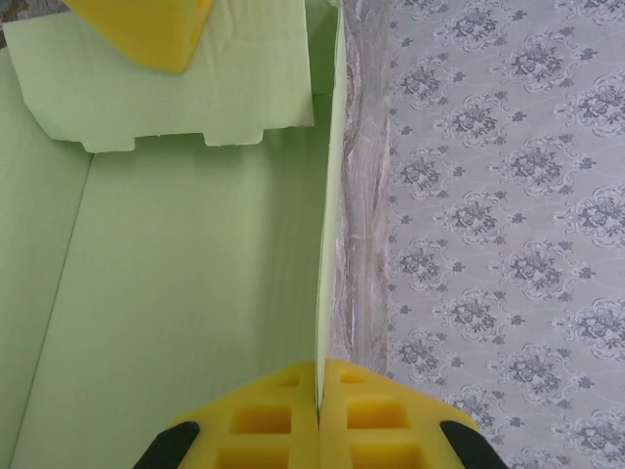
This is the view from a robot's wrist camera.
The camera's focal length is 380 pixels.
Need depth of point [26, 237] from the camera. (Unit: centimetres)
12.7cm
quick q: point [386, 156] farther from cam than point [413, 405]?
yes
Order point [86, 211] and point [561, 229] by distance to the camera: which is closest?
point [86, 211]
Of the two, point [467, 197] and point [297, 116], which is closest to the camera?
point [297, 116]
Judging from the image, how far is point [297, 116] from point [561, 229] in centimetres?
40.5cm
I'm wondering how far point [386, 156] is from point [413, 405]. (Unit: centimetres)
42.4cm
How far apart, point to point, are point [26, 237] and point [86, 211] in centimetres?
2.3cm
